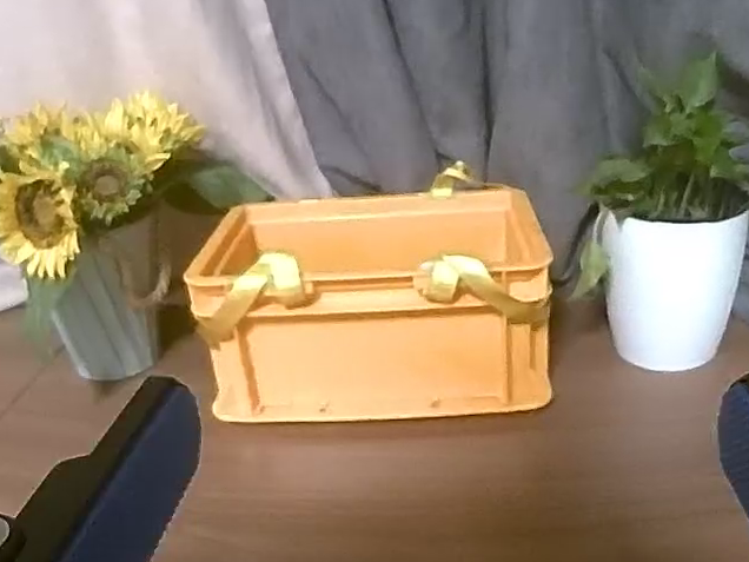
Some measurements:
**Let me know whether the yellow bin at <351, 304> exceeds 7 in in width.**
yes

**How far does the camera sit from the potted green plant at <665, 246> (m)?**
~0.593 m

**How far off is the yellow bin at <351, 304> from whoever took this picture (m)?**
~0.555 m

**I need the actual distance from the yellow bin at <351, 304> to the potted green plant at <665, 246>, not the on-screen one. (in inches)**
~10.4 in

